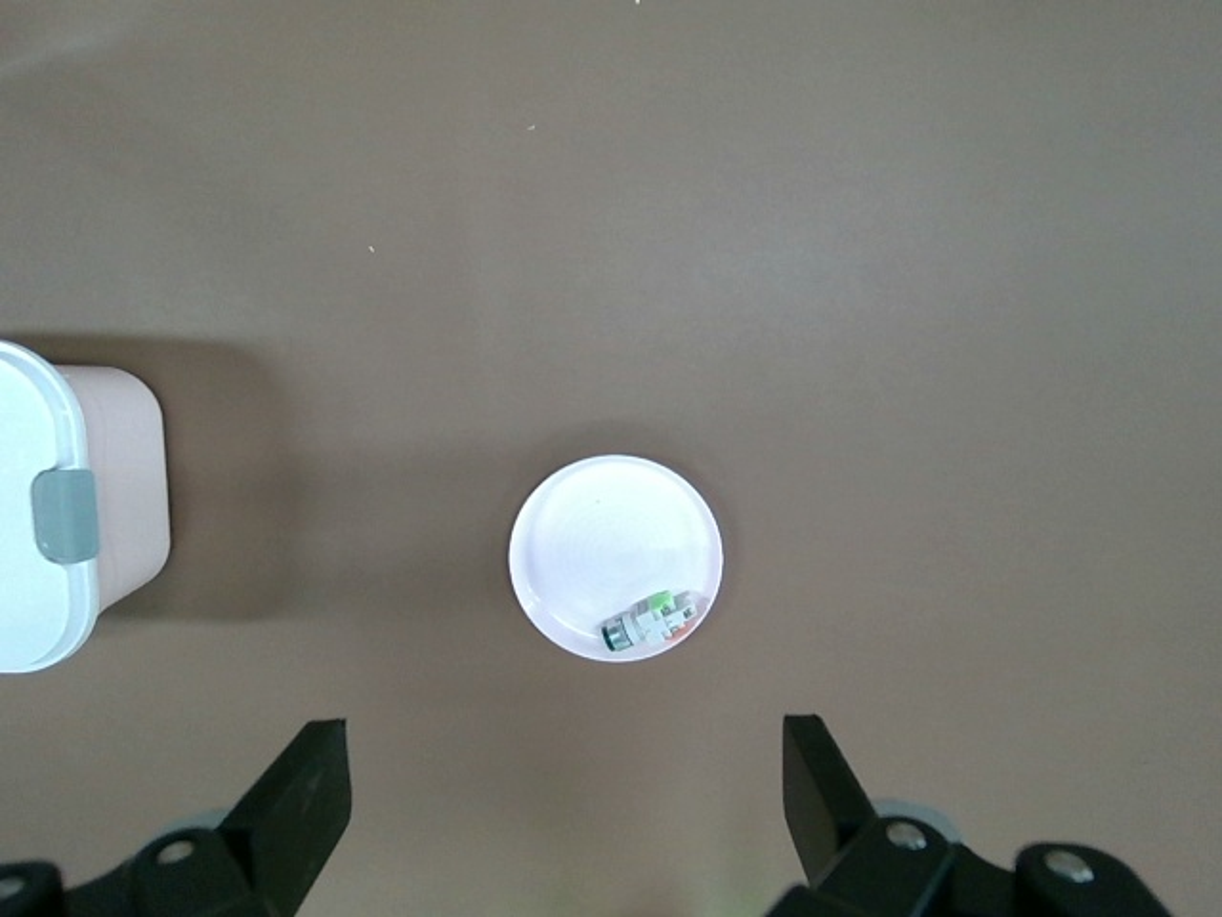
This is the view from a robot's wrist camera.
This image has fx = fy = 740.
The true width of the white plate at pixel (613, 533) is 7.3 inches.
